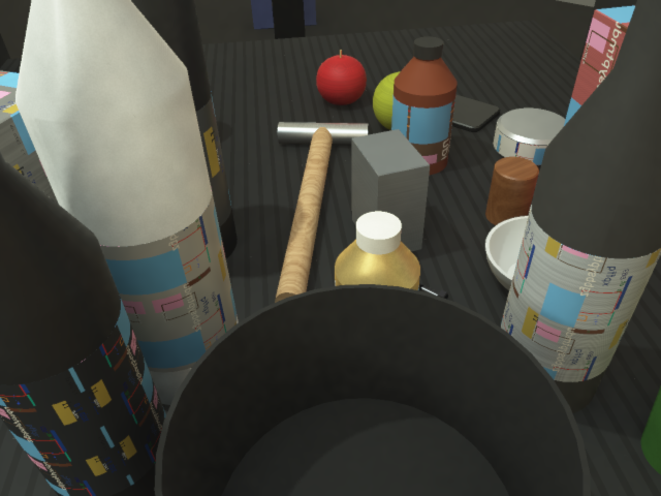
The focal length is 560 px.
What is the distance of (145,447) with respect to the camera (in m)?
0.324

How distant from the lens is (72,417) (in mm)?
275

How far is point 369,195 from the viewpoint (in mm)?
505

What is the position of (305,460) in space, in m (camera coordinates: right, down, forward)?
(-0.017, 0.142, 0.375)

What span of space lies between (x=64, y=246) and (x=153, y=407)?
0.419 feet

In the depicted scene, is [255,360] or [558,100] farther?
[558,100]

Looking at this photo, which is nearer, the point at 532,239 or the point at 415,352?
the point at 532,239

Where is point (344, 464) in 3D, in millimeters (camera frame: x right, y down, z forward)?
(9, 144, 372)

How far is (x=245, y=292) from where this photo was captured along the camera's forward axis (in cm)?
50.3

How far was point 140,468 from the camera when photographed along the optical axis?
0.328 m

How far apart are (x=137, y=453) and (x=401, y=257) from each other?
0.201 meters

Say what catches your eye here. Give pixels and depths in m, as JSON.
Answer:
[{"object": "bottle", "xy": [426, 102], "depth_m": 0.581}, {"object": "box", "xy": [390, 182], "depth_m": 0.477}, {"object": "can", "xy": [527, 133], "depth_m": 0.634}, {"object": "cylinder", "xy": [511, 189], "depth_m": 0.531}]

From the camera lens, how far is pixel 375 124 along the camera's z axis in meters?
0.734

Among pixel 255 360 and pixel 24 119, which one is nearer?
pixel 24 119

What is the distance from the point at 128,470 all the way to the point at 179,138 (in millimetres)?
190

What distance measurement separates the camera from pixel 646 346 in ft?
1.457

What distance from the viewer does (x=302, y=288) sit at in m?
0.476

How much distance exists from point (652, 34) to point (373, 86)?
594 mm
